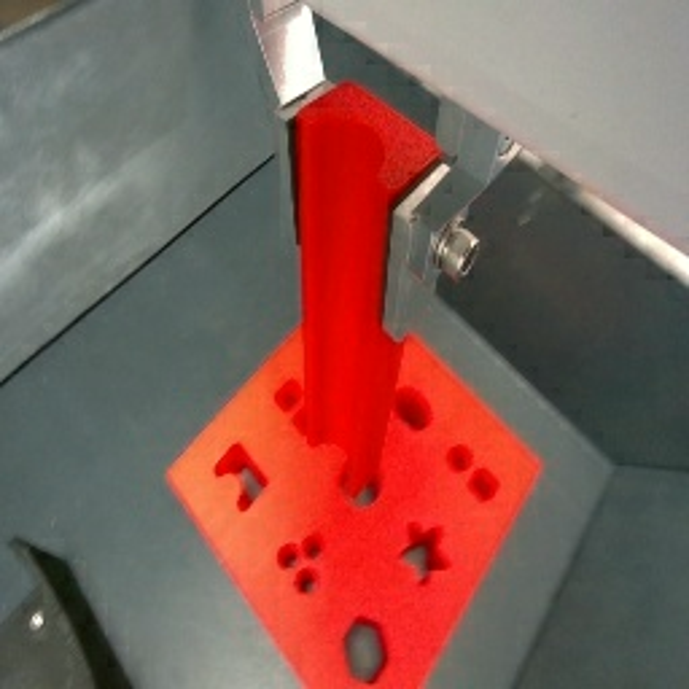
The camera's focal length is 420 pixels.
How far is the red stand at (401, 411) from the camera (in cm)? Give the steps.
True span: about 25.0 cm
Endpoints: (266, 362), (537, 461)
Span in the image = sqrt((537 - 266)^2 + (461 - 362)^2) = 289 px
Depth = focal length * true span / span in the image = 420 * 25.0 / 289 = 36.3 cm
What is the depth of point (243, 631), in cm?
35.1
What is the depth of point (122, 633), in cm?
34.8
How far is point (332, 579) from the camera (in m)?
0.32
